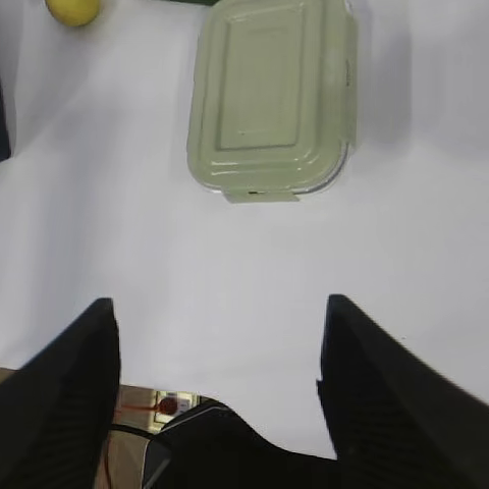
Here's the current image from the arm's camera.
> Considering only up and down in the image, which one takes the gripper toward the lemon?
up
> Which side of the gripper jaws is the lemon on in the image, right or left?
left
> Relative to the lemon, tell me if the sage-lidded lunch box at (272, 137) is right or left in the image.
right
